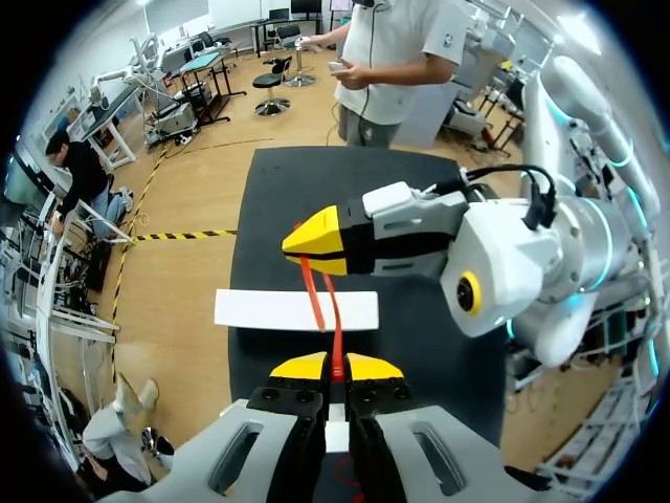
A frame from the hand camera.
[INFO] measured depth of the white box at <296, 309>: 0.344m
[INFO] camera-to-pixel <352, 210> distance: 0.143m
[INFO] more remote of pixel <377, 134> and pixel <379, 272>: Pixel <377, 134>
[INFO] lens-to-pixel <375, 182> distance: 0.584m
